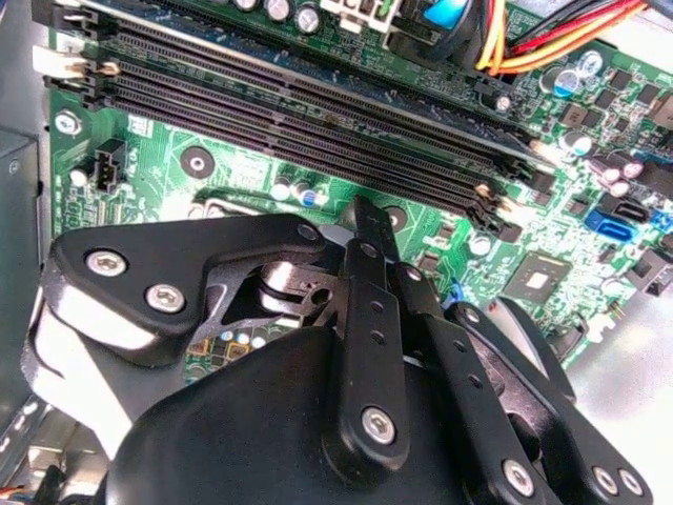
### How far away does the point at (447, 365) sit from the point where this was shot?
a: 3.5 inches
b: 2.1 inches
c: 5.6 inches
a

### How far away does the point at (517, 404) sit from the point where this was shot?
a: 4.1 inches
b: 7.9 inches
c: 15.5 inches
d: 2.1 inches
a

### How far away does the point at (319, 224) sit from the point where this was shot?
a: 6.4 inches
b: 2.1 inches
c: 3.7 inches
a

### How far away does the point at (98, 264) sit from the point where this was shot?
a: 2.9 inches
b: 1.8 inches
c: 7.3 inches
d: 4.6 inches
a

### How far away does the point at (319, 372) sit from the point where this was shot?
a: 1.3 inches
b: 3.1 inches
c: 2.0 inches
b

